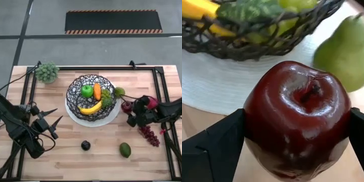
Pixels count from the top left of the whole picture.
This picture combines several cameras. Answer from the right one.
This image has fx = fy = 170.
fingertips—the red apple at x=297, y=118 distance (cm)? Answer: 2.6
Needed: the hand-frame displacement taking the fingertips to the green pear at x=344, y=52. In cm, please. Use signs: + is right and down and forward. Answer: [5.8, -3.0, 9.7]
